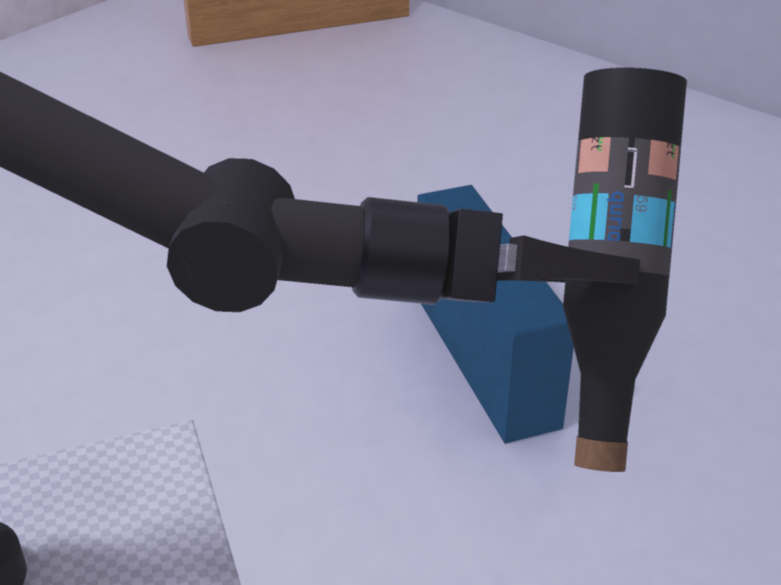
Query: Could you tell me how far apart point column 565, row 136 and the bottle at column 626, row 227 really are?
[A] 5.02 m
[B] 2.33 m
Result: B
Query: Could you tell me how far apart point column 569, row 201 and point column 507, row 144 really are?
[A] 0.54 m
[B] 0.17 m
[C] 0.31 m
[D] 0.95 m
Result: C
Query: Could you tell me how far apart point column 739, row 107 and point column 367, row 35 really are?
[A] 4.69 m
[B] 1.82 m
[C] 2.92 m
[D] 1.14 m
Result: D
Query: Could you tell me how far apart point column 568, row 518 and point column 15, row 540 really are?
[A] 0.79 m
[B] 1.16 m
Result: B
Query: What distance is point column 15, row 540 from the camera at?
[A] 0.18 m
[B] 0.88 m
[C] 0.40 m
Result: B
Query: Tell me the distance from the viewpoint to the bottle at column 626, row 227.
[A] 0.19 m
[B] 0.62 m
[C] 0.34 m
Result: B
